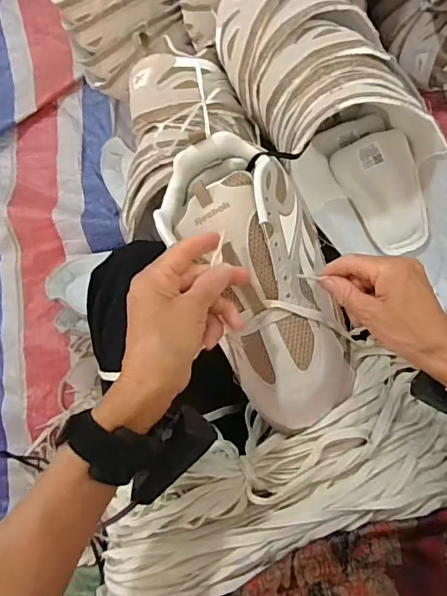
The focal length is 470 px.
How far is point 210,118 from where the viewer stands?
0.50 metres

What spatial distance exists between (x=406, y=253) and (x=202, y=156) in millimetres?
251

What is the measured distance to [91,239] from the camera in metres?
0.80

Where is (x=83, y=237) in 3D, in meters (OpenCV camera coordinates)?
(-0.234, -0.105, 0.830)

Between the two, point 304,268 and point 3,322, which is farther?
point 3,322

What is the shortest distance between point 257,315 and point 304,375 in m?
0.06

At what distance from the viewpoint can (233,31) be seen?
47.7 cm

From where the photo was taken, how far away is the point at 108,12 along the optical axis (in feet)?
2.06

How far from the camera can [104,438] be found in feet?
1.01

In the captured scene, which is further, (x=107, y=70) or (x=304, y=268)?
(x=107, y=70)

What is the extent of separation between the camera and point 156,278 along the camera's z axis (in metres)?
0.34

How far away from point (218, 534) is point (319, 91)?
15.84 inches

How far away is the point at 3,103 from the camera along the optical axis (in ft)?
2.99

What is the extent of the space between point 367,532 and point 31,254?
0.69 meters

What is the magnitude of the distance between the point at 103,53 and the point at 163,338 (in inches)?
20.02

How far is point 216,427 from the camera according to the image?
44.3 cm

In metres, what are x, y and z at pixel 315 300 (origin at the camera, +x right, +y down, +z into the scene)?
(0.083, 0.002, 0.414)

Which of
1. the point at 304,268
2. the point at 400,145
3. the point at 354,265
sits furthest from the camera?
the point at 400,145

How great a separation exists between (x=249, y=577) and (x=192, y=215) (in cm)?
29.2

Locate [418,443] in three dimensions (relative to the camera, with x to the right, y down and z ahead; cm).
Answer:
(16.4, 12.0, 38.4)

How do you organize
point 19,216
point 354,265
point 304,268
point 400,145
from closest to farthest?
point 354,265
point 304,268
point 400,145
point 19,216

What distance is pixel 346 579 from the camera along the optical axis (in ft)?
1.03

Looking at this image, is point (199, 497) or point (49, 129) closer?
point (199, 497)
